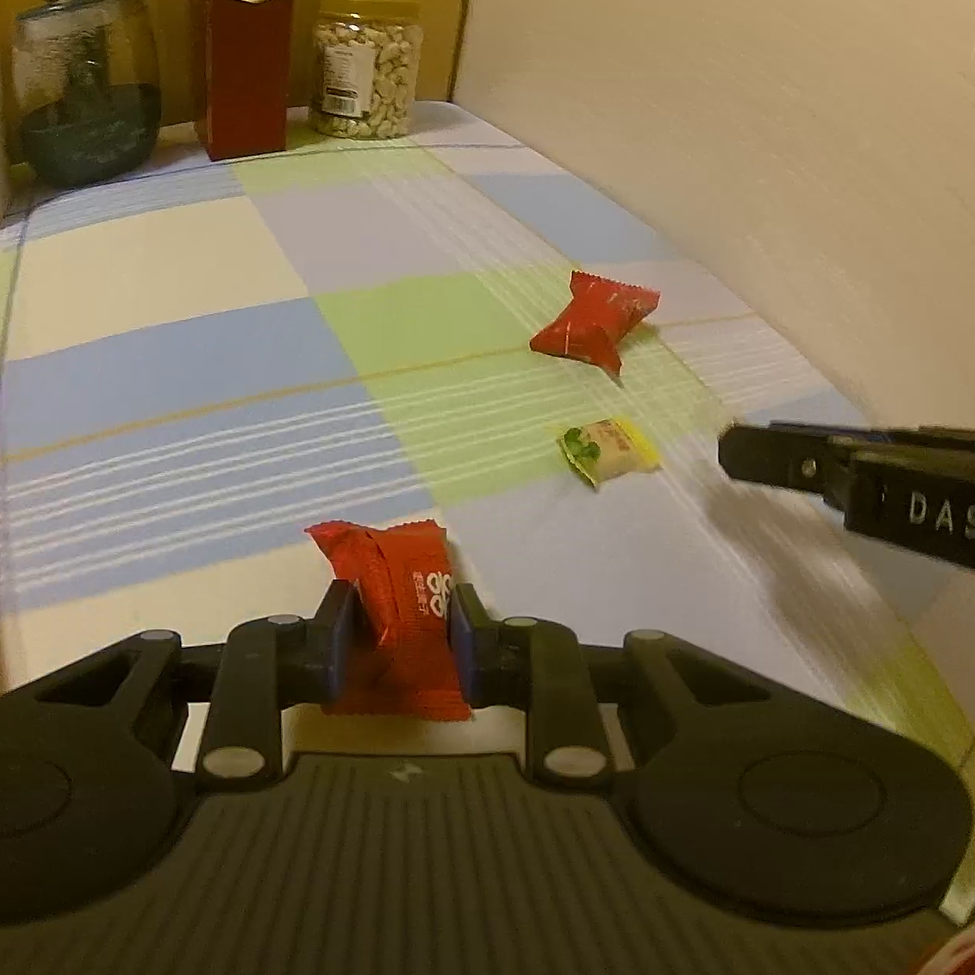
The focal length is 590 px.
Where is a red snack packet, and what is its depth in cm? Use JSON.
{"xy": [413, 593], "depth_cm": 14.7}
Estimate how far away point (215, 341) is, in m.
0.269
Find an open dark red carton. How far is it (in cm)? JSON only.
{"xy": [245, 77], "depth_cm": 37.6}
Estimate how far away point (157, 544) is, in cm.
19.2
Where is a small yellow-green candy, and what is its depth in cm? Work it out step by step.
Pixel: (608, 452)
Edge pixels: (600, 420), (616, 477)
Size in pixels = √((616 − 600)² + (477 − 420)²) = 59 px
True size ≈ 2.5 cm
Depth = focal length × true size ÷ size in pixels = 590 × 2.5 ÷ 59 = 25.0 cm
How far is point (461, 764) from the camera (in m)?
0.061
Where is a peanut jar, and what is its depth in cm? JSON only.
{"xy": [366, 77], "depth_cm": 42.9}
